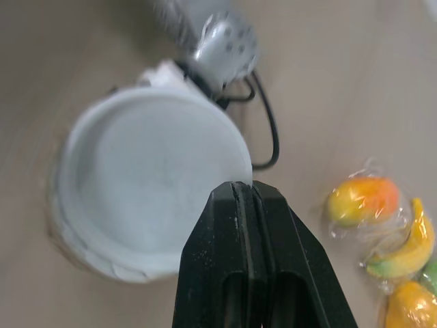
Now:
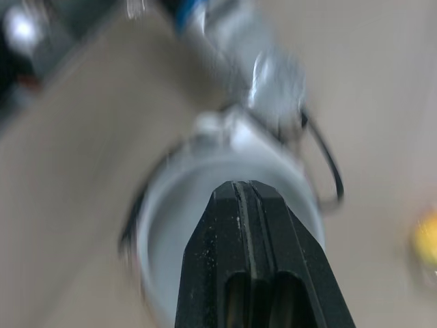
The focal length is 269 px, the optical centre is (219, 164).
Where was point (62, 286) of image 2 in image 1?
out of view
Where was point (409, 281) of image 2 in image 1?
[318, 235]
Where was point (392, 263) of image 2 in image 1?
[308, 220]
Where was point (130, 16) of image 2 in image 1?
out of view
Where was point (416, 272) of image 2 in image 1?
[325, 228]
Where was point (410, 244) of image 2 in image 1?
[325, 206]
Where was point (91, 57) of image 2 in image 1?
out of view
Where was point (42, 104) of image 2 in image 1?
out of view
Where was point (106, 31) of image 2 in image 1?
out of view
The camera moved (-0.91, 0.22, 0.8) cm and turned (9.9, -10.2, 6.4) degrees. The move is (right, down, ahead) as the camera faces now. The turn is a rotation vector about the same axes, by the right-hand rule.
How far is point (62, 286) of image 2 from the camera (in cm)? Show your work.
Same point in image 1: out of view, so can't triangulate
Estimated depth ~ 18.7 cm
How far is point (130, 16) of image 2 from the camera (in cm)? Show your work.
Same point in image 1: out of view, so can't triangulate
Estimated depth ~ 26.1 cm
